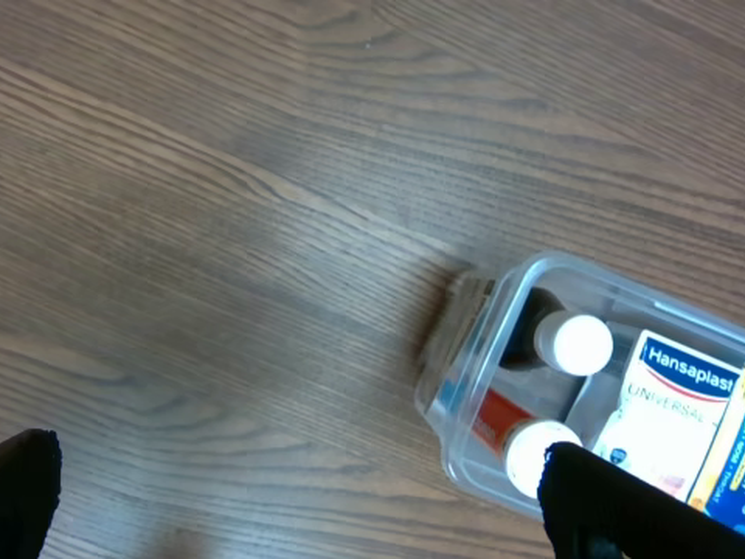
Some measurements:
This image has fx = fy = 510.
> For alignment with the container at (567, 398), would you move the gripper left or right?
right
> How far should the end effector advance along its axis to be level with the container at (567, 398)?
Close to 0.221 m.
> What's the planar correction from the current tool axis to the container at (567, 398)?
You'd move 0.196 m to the right and 0.165 m down.
